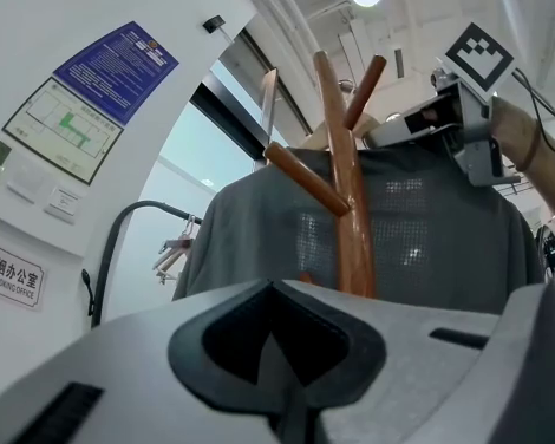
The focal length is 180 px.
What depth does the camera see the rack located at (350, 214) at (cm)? 15.9 cm
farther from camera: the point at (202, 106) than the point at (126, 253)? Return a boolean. true
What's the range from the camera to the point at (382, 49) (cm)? 215.4 cm
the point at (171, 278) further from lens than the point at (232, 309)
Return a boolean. true
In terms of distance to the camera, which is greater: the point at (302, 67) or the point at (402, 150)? the point at (302, 67)
